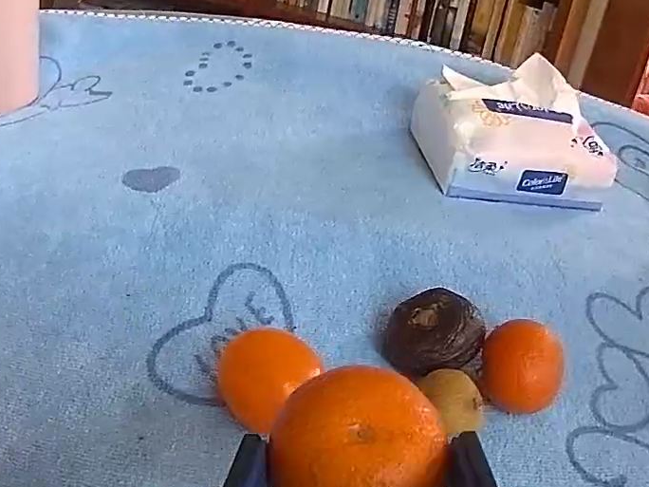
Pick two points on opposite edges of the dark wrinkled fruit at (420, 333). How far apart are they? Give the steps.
Physical size ≈ 4.2 cm
Edge pixels: (383, 341), (482, 321)
Size in pixels = sqrt((482 - 383)^2 + (341 - 321)^2) = 101 px
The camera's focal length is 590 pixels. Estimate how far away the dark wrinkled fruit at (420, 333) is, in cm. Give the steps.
Distance = focal length * physical size / size in pixels = 590 * 4.2 / 101 = 24.5 cm
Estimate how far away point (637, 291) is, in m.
0.32
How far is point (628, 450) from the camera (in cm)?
23.2
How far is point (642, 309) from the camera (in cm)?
30.7
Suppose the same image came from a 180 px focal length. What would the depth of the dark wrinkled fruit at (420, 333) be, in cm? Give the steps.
Distance = focal length * physical size / size in pixels = 180 * 4.2 / 101 = 7.5 cm
